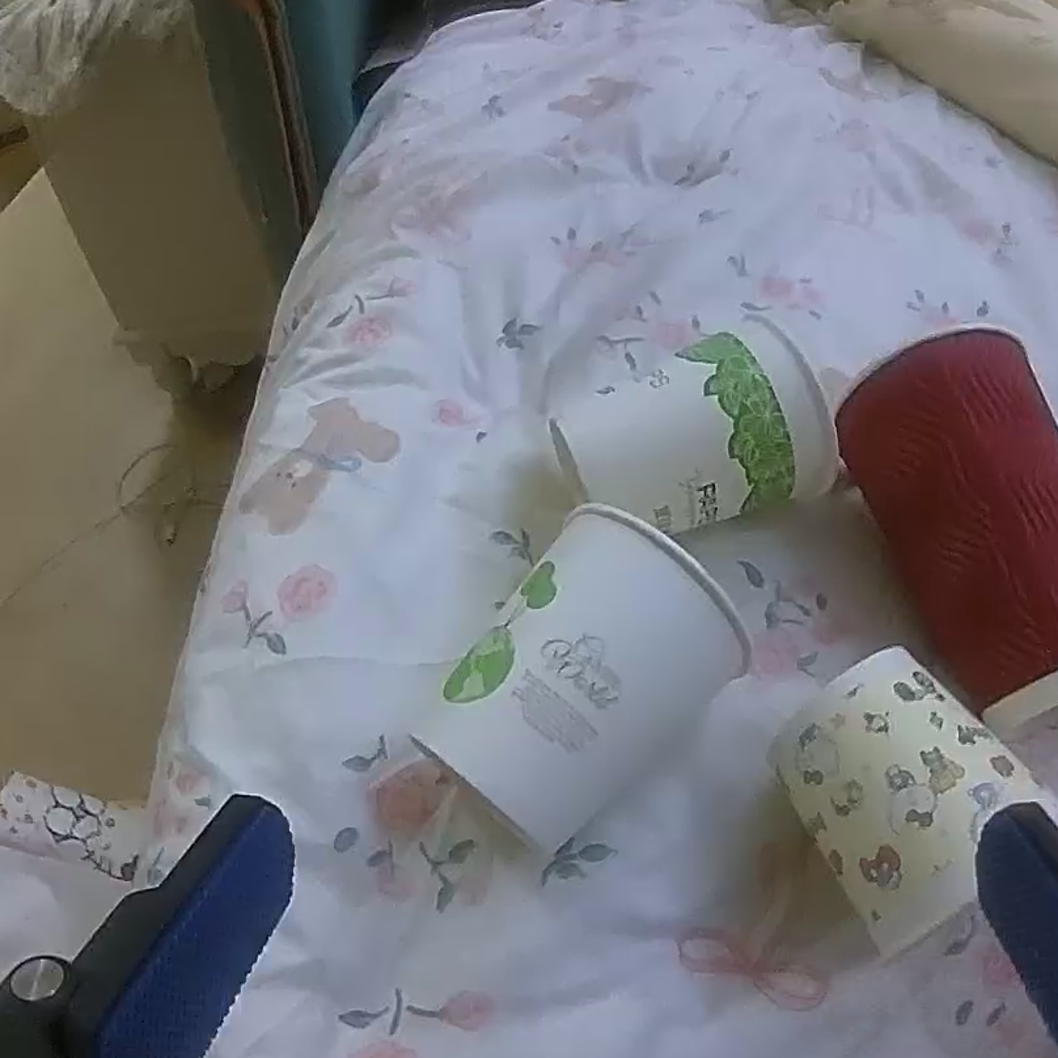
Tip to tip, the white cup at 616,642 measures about three inches.
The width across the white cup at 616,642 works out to two inches.
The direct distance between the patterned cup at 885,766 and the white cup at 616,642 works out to three inches.
